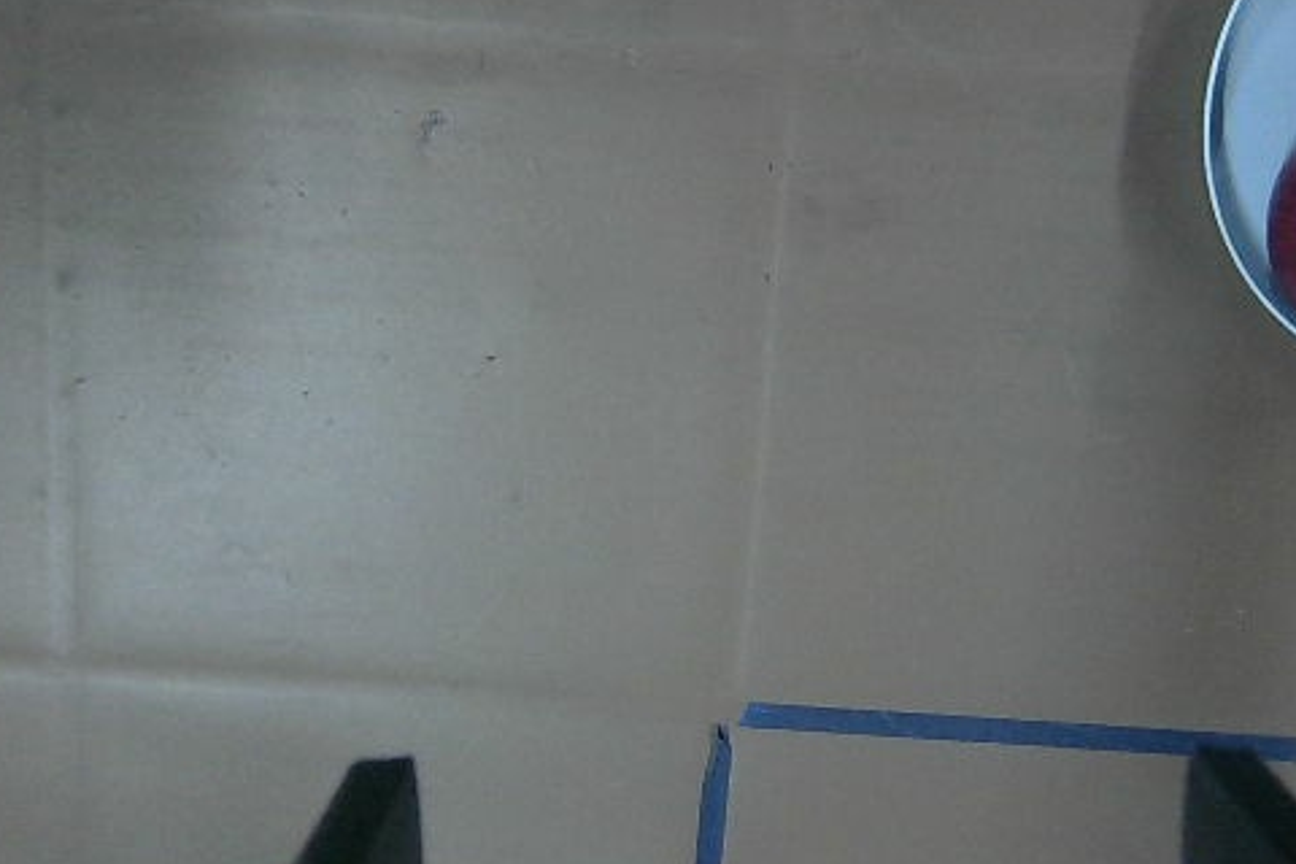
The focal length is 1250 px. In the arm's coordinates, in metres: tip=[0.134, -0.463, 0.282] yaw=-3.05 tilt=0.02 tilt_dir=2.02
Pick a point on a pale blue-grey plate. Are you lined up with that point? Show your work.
Pale blue-grey plate: at (1291, 90)
Going straight down, the gripper lands at: (736, 399)
Error right in the picture ≈ 0.186 m
Error up in the picture ≈ 0.102 m
Picture right, in the arm's axes = (cos(yaw), sin(yaw)) = (cos(-3.05), sin(-3.05)) = (-0.996, -0.091)
Picture up, in the arm's axes = (-sin(yaw), cos(yaw)) = (0.091, -0.996)
Move = error right * picture right + error up * picture up = 0.186 * (-0.996, -0.091) + 0.102 * (0.091, -0.996) = (-0.176, -0.119) m
Target = tip + move = (0.134, -0.463) + (-0.176, -0.119) = (-0.042, -0.582) m
Distance to move = sqrt((-0.176)^2 + (-0.119)^2) = 0.212 m
Lined up (within 0.02 m)? 0.212 >= 0.02, so no
